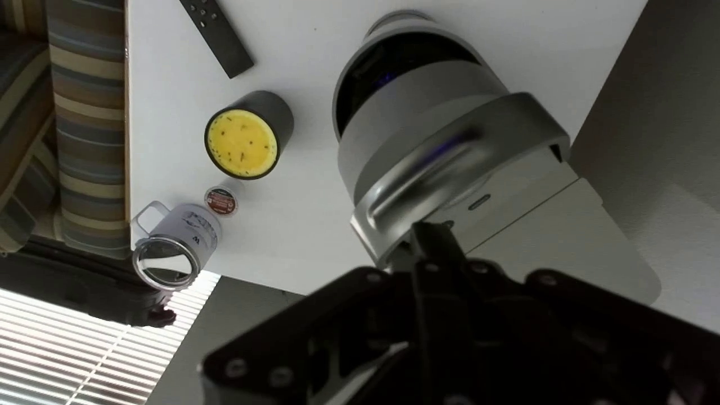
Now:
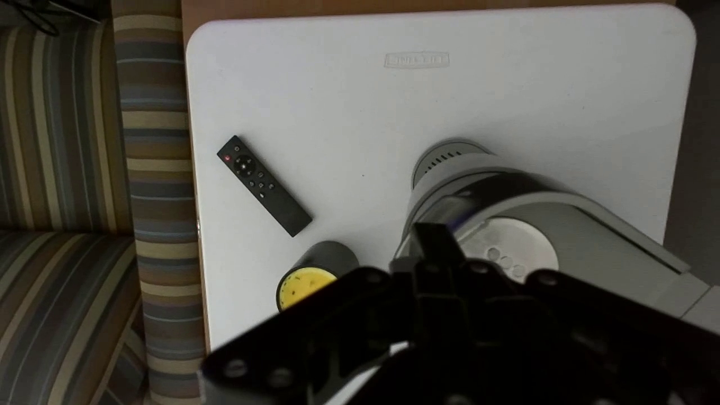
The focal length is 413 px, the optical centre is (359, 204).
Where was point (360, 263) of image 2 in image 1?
[295, 124]
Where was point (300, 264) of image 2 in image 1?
[234, 106]
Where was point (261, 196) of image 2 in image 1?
[201, 24]
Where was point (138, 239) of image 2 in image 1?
[53, 45]
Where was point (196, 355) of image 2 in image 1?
[113, 181]
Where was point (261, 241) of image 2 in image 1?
[196, 76]
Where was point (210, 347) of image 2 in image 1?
[130, 175]
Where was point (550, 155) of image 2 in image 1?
[499, 53]
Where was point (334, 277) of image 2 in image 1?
[269, 129]
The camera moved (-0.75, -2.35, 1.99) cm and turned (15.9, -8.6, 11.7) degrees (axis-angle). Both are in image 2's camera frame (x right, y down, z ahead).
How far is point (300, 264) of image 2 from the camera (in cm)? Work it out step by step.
In image 1: (234, 106)
Lens distortion: small
Without the rotation = (234, 106) rotated by (-15.9, 8.6, -11.7) degrees = (296, 243)
Parallax in y = 243 - 264 = -21 px
Pixels from centre = 243 - 204 = 39 px
Depth = (focal length * move down - pixels from centre * move ahead) / parallax = (413 * (-2.35) - 39 * 1.99) / (-21) = (-970.55 - 77.61) / (-21) = -1048.16 / (-21) = 49.9 cm
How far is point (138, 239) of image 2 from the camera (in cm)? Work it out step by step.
In image 1: (53, 45)
Lens distortion: small
Without the rotation = (53, 45) rotated by (-15.9, 8.6, -11.7) degrees = (139, 224)
Parallax in y = 224 - 239 = -15 px
Pixels from centre = 224 - 204 = 20 px
Depth = (focal length * move down - pixels from centre * move ahead) / parallax = (413 * (-2.35) - 20 * 1.99) / (-15) = (-970.55 - 39.8) / (-15) = -1010.35 / (-15) = 67.4 cm
